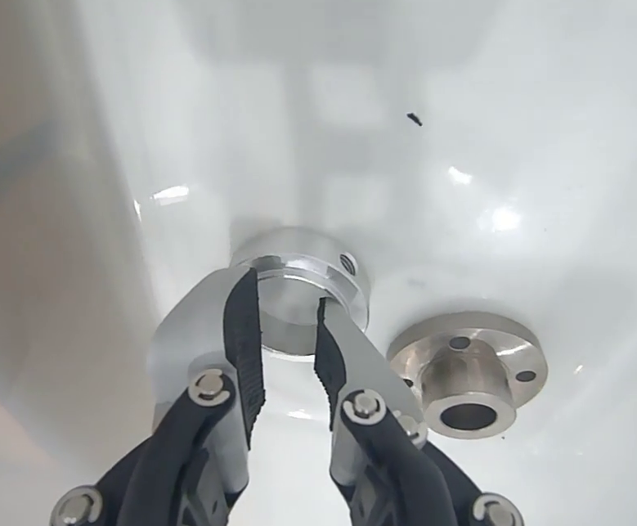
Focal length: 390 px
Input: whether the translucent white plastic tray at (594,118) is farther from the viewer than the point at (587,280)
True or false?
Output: False.
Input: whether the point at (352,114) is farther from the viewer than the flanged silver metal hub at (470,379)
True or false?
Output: False.
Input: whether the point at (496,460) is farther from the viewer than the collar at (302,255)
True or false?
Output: True.
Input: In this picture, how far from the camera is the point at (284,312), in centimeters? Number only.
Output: 13.0
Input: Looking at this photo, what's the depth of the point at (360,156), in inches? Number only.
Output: 4.2
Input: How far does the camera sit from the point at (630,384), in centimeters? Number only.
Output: 14.9
